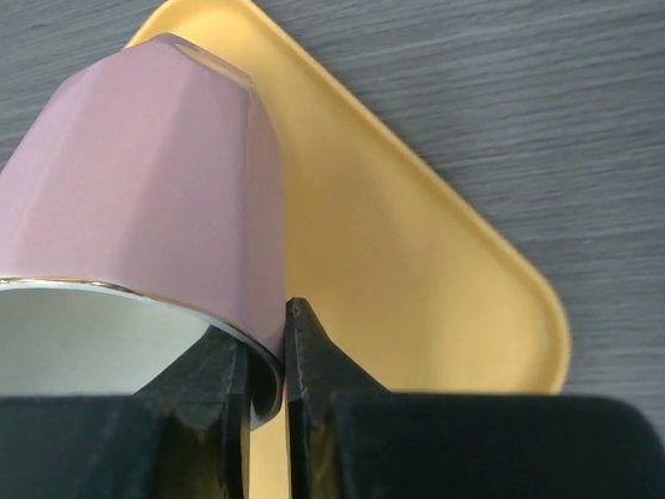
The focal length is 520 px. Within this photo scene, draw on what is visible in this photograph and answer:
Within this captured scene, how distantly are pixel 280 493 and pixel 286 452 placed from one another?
0.016 m

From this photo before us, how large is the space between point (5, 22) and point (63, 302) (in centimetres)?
21.6

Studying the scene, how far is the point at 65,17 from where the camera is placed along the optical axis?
252mm

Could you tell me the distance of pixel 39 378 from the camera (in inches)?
5.04

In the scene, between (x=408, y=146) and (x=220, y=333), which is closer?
(x=220, y=333)

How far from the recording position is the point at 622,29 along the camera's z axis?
0.189 metres

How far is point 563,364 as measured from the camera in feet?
0.588

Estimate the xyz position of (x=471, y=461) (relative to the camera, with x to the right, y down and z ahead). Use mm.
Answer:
(8, 13, 32)

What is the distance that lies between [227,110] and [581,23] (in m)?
0.136

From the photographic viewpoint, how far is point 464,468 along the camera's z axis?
3.2 cm

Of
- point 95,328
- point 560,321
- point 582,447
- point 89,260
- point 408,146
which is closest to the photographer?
point 582,447

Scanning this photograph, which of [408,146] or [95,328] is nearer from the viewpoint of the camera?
[95,328]

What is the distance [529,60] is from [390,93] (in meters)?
0.051

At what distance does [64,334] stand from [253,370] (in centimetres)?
6.1

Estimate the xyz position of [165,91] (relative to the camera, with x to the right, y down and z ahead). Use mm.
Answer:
(-42, -40, 128)

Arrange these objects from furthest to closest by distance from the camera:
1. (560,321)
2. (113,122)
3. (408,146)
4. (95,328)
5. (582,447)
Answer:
(408,146) → (560,321) → (95,328) → (113,122) → (582,447)

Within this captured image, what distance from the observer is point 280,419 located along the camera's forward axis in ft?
0.685

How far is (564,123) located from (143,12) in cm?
19.2

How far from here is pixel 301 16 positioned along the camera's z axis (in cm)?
21.9

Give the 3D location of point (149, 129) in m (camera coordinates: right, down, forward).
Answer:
(-0.042, -0.028, 0.116)

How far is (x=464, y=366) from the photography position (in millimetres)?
194

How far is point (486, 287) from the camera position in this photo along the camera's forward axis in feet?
0.634

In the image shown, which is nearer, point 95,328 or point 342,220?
point 95,328
